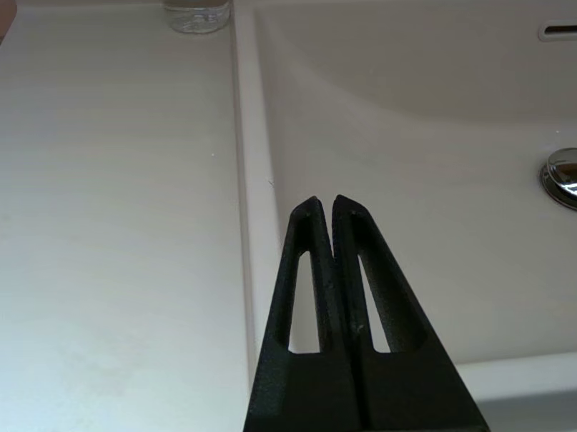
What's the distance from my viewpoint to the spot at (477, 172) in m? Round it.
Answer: That's 0.42 meters.
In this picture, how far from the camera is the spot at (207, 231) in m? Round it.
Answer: Depth: 0.32 meters.
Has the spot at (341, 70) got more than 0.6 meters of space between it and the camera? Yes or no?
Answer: no
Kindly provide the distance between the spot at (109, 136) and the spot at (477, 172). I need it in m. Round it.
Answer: About 0.32 meters.
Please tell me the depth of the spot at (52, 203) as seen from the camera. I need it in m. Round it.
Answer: Approximately 0.34 meters.
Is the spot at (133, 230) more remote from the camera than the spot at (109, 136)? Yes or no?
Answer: no
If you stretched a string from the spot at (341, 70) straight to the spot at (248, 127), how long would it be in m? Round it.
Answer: ~0.17 meters
